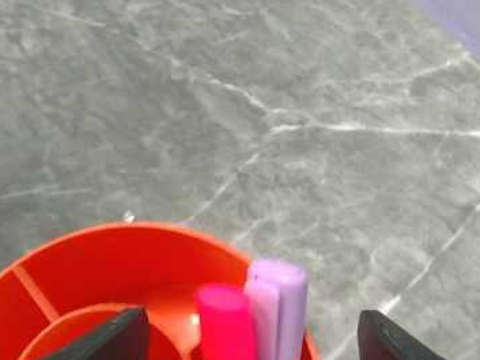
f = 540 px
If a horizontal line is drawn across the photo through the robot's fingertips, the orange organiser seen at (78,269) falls above it.
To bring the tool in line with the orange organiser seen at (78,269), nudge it left.
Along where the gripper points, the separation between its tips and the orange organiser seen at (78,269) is 59 mm.
